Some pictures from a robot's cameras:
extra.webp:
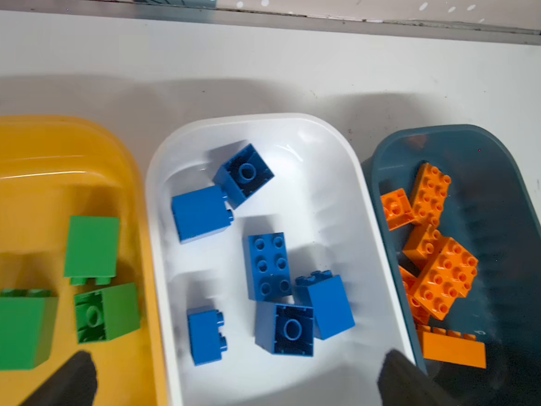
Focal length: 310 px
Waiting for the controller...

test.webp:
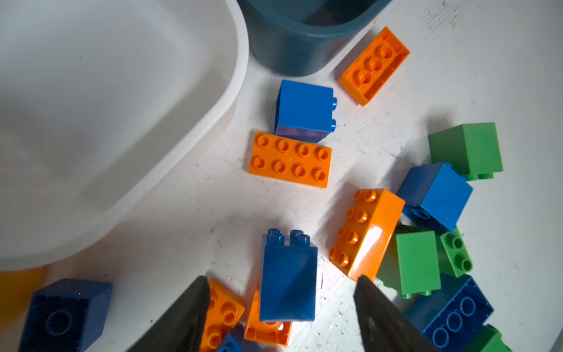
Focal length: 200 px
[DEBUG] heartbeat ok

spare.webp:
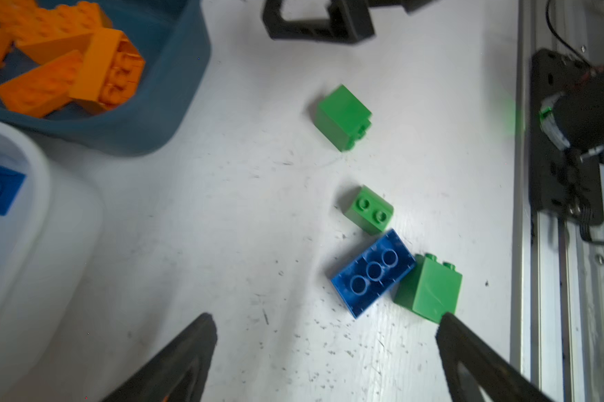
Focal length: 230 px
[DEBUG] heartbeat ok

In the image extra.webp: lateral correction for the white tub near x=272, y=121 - Right
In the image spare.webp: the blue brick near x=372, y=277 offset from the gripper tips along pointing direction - 0.070 meters
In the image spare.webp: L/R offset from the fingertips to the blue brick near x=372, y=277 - 0.039 meters right
